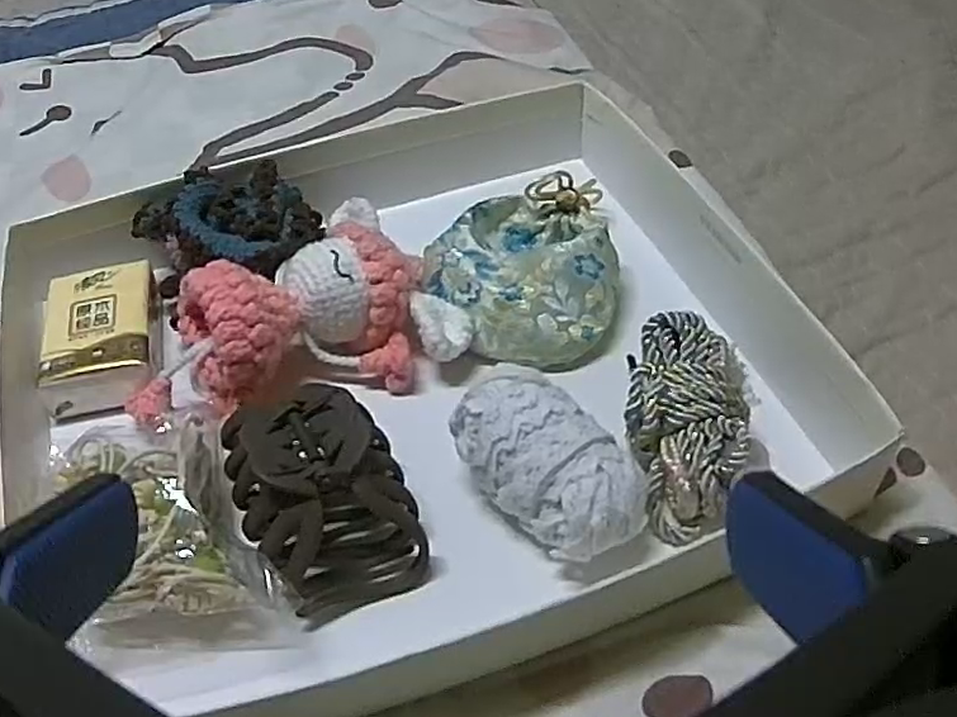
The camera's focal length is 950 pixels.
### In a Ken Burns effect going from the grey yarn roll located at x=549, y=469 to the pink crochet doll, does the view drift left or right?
left

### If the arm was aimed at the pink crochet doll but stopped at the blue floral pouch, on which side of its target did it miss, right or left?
right

